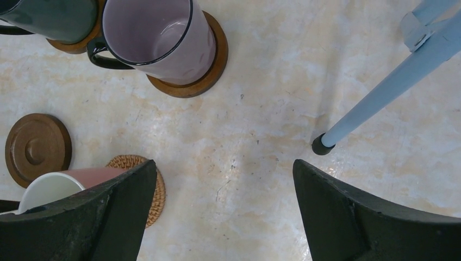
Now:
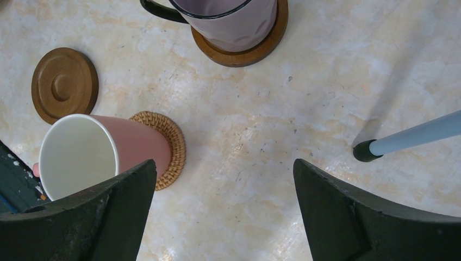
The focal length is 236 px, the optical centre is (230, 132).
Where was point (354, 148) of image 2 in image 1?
[311, 144]
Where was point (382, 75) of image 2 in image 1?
[319, 75]
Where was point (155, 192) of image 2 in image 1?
[144, 231]
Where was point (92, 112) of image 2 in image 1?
[69, 168]
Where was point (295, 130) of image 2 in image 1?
[257, 141]
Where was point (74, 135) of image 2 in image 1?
[50, 194]
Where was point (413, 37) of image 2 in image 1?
[335, 39]
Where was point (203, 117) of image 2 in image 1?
[173, 148]
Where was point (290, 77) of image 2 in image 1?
[242, 95]
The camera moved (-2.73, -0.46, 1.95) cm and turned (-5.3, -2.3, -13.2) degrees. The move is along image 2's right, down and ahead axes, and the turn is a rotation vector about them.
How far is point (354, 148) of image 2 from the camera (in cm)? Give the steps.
Match in image 1: (311, 144)
Lens distortion: small
Corrected for the turn = (311, 144) rotated by (5.3, 2.3, 13.2) degrees = (319, 142)
Parallax in x = 319 - 354 = -35 px
Pixels from centre = 319 - 230 = 89 px
Depth = (focal length * move right - pixels from centre * move ahead) / parallax = (236 * (-2.73) - 89 * 1.95) / (-35) = (-644.28 - 173.55) / (-35) = -817.83 / (-35) = 23.4 cm
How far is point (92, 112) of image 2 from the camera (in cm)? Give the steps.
Match in image 1: (69, 168)
Lens distortion: small
Corrected for the turn = (69, 168) rotated by (5.3, 2.3, 13.2) degrees = (81, 110)
Parallax in x = 81 - 92 = -11 px
Pixels from centre = 81 - 230 = -149 px
Depth = (focal length * move right - pixels from centre * move ahead) / parallax = (236 * (-2.73) - (-149) * 1.95) / (-11) = (-644.28 - (-290.55)) / (-11) = -353.73 / (-11) = 32.2 cm
